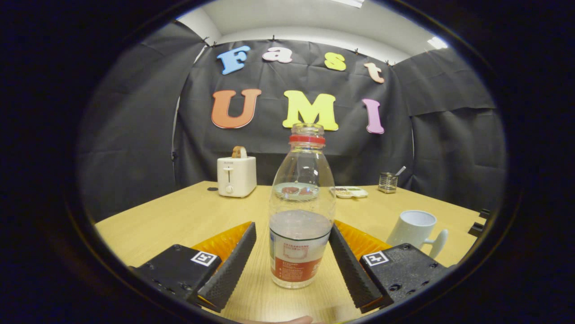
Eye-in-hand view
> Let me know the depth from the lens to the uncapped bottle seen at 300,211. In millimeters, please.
Somewhere near 111mm.
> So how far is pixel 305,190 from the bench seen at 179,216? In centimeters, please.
Best guess: 38.7cm.
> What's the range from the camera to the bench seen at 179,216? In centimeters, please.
I'd estimate 29.3cm.
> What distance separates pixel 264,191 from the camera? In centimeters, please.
Somewhere near 64.5cm.
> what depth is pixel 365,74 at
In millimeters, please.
869mm or so.
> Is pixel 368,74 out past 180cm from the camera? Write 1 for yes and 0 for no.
0
